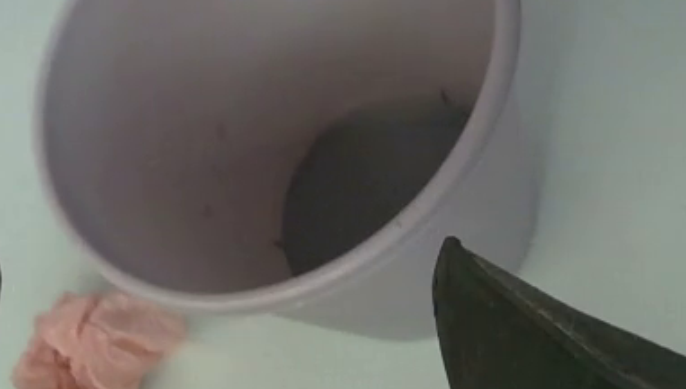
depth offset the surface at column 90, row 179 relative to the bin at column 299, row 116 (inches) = -8.2
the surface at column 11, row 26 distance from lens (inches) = 32.1
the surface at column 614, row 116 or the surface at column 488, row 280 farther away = surface at column 614, row 116
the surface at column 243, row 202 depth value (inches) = 22.8
